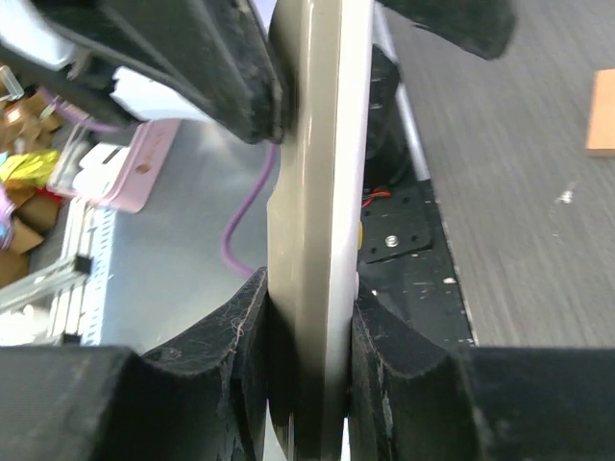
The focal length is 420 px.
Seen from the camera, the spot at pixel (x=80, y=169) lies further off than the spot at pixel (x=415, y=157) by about 28 centimetres.
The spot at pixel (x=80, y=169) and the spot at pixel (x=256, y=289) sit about 69 centimetres from each other.
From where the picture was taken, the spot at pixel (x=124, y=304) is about 56 centimetres away.
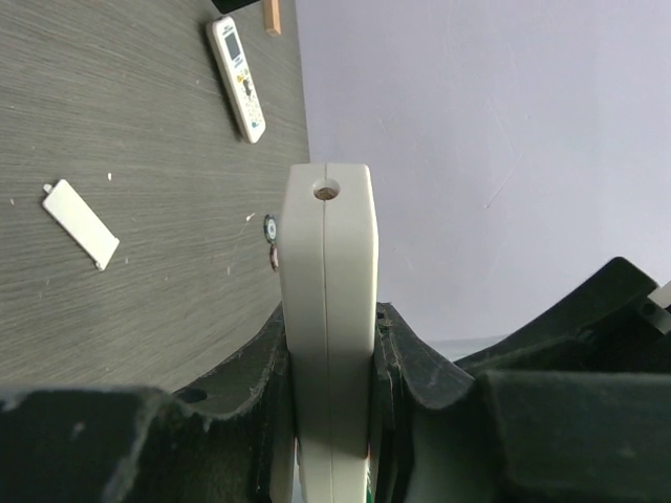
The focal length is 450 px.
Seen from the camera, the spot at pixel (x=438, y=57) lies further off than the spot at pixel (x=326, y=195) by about 69 centimetres.
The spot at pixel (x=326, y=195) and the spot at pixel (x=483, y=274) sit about 76 centimetres from each other.
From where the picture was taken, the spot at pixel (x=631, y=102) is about 73 centimetres away.
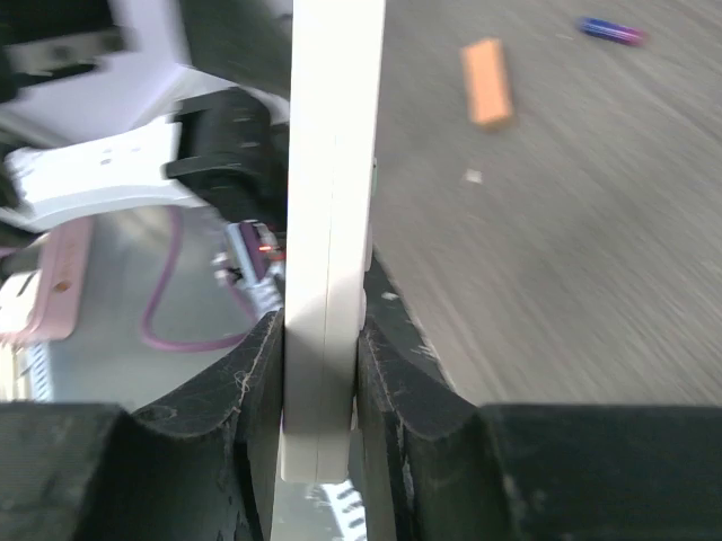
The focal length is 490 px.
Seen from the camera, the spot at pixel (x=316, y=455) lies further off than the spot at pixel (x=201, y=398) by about 5 centimetres.
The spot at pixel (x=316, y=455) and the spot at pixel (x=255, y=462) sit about 5 centimetres from each other.
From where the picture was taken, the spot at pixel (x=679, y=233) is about 31 centimetres away.
